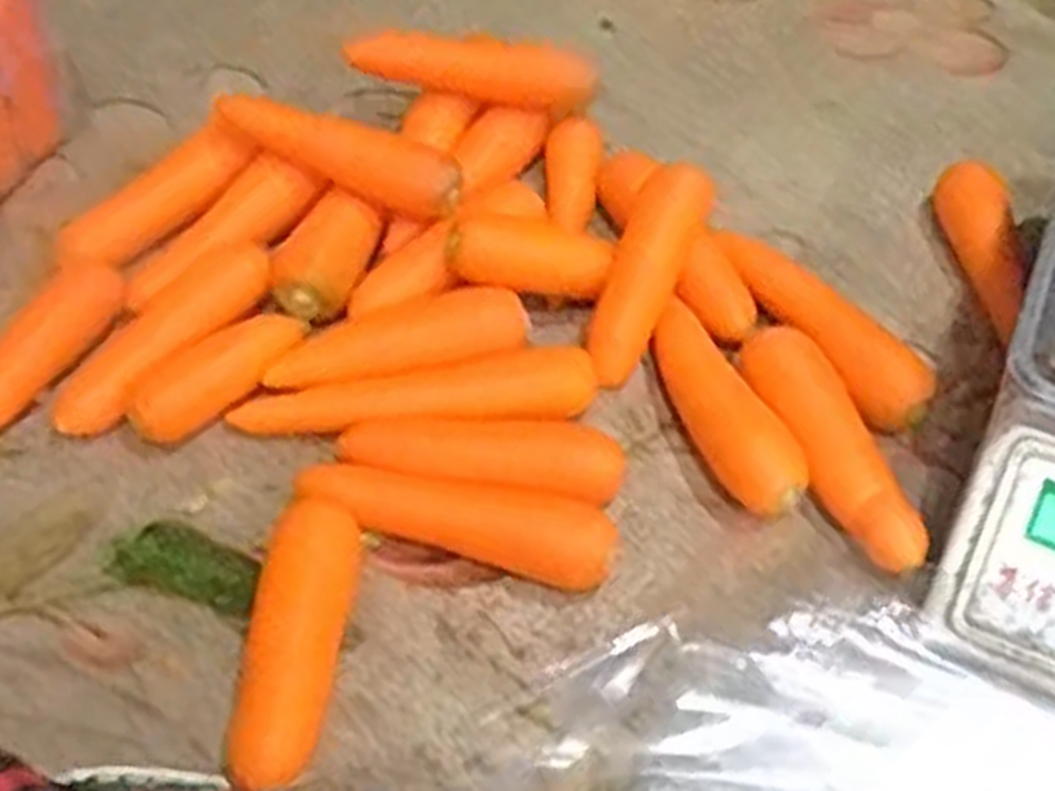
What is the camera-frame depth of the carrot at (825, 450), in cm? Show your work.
Opposite edges: (762, 327), (907, 574)
True size across the view ~ 14.0 cm
Apparent size = sqrt((907 - 762)**2 + (574 - 327)**2) = 286 px
Focal length ~ 1240 px
Distance from the camera = focal length * true size / apparent size = 1240 * 14.0 / 286 = 60.7 cm
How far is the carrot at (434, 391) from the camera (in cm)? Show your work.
Opposite edges: (230, 412), (599, 387)
True size across the view ~ 18.9 cm
Apparent size = sqrt((599 - 230)**2 + (412 - 387)**2) = 370 px
Distance from the camera = focal length * true size / apparent size = 1240 * 18.9 / 370 = 63.3 cm
